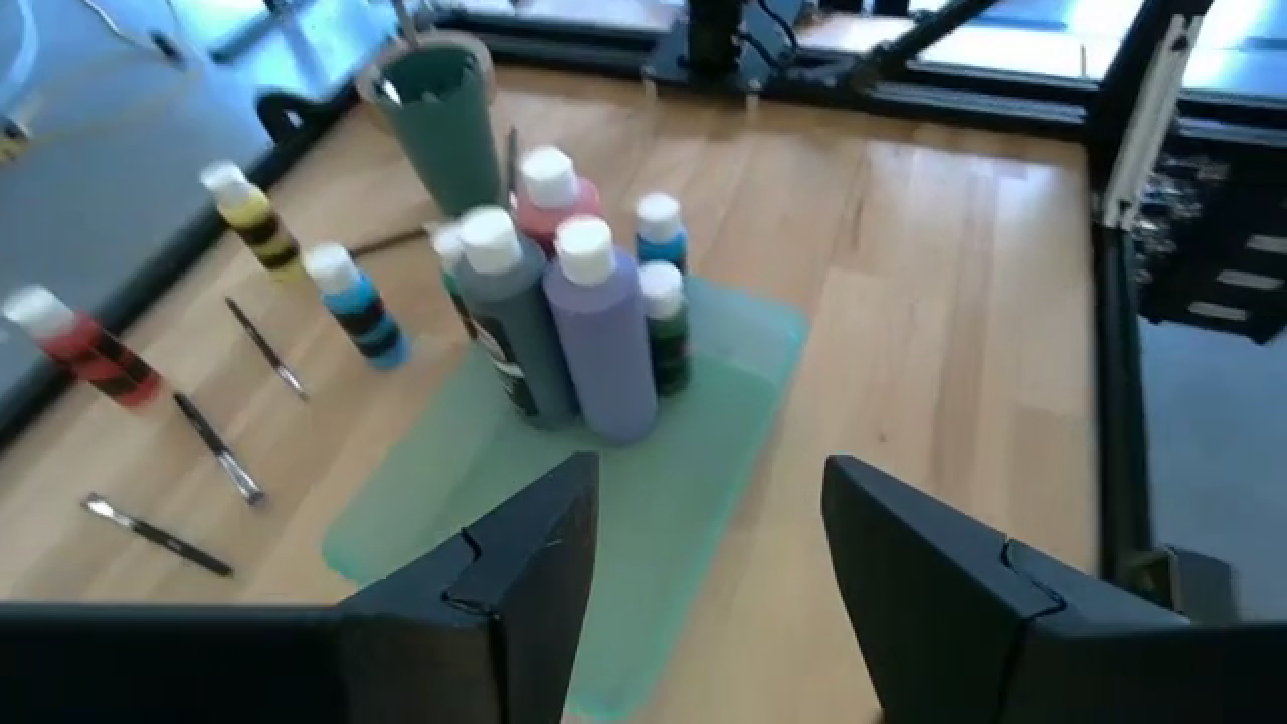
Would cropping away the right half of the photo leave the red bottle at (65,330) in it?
Yes.
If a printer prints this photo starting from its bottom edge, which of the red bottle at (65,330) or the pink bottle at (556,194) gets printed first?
The red bottle.
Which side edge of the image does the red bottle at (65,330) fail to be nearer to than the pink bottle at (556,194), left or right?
Right.
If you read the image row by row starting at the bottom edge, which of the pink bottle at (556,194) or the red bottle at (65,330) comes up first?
The red bottle.
